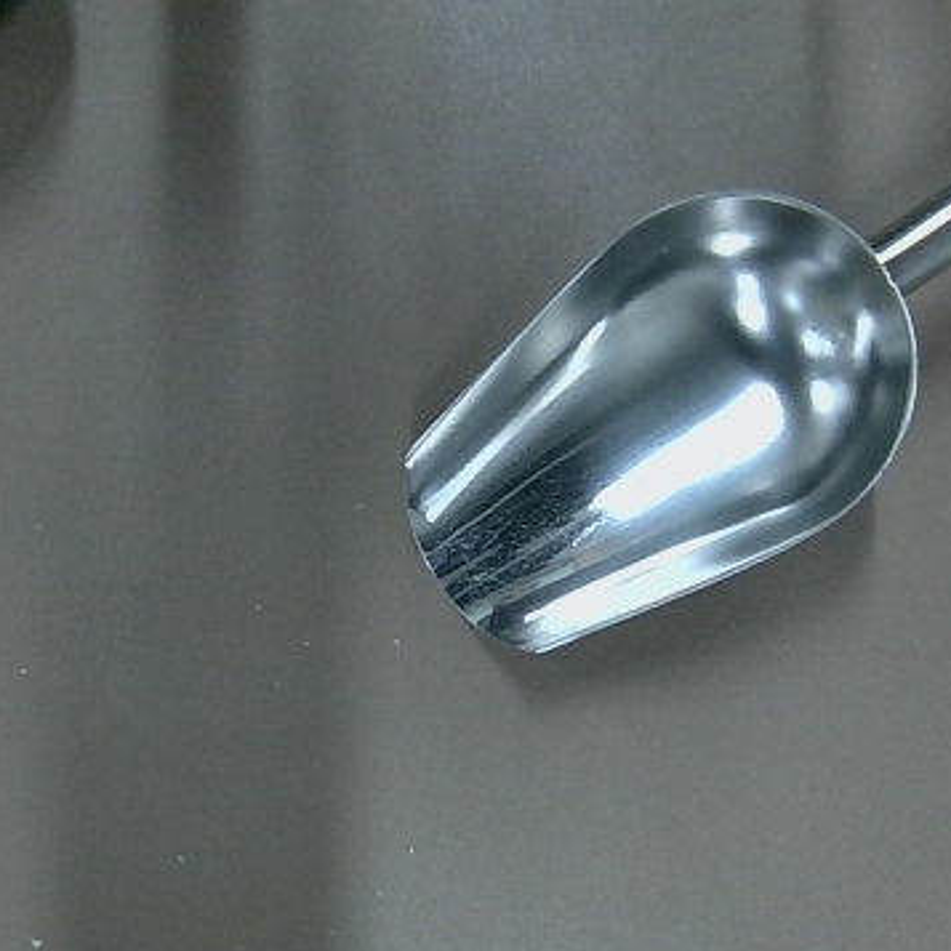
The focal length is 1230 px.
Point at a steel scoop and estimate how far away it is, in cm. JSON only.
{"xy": [672, 430], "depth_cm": 34.0}
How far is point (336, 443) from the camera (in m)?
0.371
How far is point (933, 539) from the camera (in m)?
0.363
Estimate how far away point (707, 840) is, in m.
0.364
